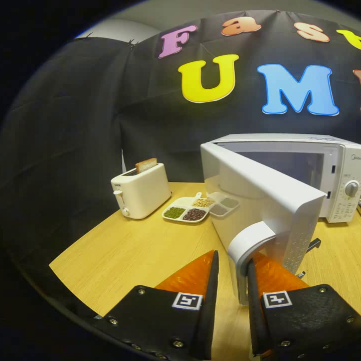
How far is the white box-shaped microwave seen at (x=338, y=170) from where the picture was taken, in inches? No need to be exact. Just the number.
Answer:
9
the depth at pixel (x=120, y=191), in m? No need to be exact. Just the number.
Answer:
0.53
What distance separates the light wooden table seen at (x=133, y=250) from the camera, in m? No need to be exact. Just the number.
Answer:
0.41
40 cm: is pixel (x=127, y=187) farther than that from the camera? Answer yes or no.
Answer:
yes
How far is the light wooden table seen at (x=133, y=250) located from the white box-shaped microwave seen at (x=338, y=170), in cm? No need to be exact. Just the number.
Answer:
57
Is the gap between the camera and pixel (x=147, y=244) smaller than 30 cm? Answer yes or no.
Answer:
no
